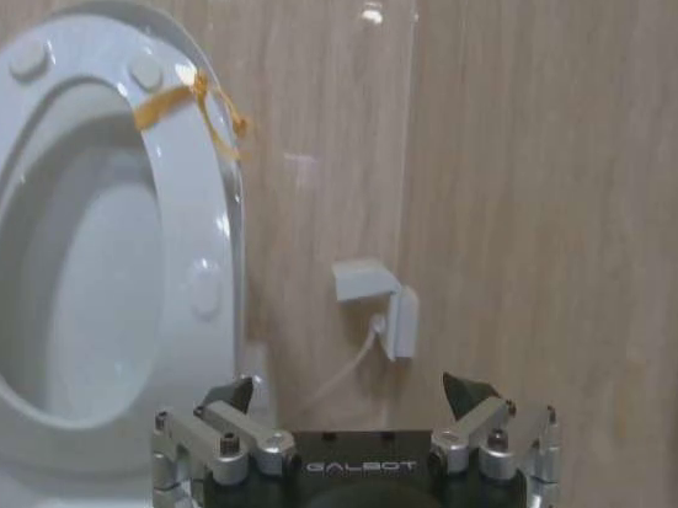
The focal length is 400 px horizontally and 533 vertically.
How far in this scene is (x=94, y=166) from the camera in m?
0.52

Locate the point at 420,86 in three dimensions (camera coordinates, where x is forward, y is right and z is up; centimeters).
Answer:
(83.2, 16.9, 26.1)

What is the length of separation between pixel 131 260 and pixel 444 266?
495mm

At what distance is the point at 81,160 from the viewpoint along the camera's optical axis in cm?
50.4

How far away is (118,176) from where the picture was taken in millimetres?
526

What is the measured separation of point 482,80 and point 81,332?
62.4 cm

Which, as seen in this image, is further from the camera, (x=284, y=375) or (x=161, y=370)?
(x=284, y=375)

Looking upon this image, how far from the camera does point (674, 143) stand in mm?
293

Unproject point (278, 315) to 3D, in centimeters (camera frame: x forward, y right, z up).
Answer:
(80.5, -12.3, -9.4)

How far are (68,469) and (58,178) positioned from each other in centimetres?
26.1

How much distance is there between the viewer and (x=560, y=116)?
0.42 metres

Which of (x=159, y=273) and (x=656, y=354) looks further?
(x=159, y=273)

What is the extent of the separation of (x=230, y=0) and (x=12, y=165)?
0.48m

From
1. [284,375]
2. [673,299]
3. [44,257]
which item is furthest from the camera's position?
[284,375]

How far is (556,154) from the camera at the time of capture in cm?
42.3

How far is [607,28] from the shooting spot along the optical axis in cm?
36.6

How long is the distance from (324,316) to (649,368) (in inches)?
22.93

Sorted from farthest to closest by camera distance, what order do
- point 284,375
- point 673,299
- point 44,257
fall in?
point 284,375 > point 44,257 > point 673,299

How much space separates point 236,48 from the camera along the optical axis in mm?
792

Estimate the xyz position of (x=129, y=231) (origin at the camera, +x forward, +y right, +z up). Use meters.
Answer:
(0.526, -0.280, 0.022)

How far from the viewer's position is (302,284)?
2.659 feet

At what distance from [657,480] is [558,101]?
0.28m

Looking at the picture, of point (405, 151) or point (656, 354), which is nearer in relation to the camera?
point (656, 354)
